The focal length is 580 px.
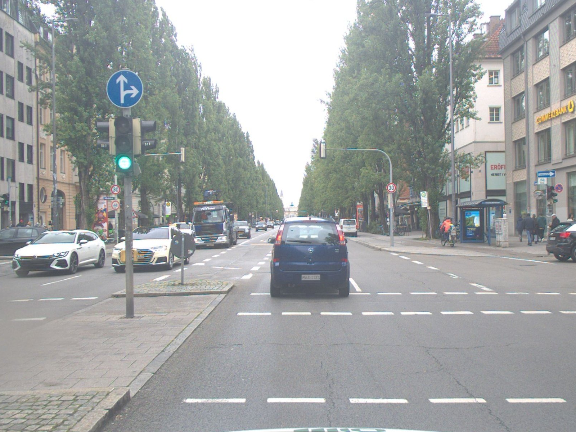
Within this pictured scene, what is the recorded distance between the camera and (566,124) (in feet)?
122

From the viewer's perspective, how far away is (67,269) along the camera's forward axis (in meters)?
19.5

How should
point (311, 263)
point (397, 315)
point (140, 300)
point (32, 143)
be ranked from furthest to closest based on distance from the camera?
1. point (32, 143)
2. point (140, 300)
3. point (311, 263)
4. point (397, 315)

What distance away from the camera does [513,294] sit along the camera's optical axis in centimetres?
1263

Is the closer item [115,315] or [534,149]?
[115,315]

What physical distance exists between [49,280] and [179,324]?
1018 cm

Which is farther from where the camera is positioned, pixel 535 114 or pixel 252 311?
pixel 535 114

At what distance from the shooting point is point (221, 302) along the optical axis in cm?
1153

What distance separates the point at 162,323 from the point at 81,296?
4801mm

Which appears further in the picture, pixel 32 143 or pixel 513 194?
pixel 32 143

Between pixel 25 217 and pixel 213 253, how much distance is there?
88.9 ft

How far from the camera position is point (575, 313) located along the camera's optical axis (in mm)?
9902

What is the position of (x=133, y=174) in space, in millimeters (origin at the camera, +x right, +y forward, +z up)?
(-14368, 54532, 3650)

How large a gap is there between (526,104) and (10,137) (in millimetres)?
41931

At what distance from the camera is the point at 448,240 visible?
34.4 meters

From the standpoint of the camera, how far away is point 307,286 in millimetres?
11379

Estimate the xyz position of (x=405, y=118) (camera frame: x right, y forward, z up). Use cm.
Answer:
(893, 4387, 704)

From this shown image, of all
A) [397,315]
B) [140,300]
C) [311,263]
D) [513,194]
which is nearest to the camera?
[397,315]

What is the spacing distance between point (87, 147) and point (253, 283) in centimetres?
3321

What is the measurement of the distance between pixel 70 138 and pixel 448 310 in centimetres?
3760

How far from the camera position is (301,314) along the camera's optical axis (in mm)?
10029

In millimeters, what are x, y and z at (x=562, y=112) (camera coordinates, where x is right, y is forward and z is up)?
(17802, 36995, 6404)

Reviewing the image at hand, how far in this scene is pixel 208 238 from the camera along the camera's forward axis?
36.5 meters
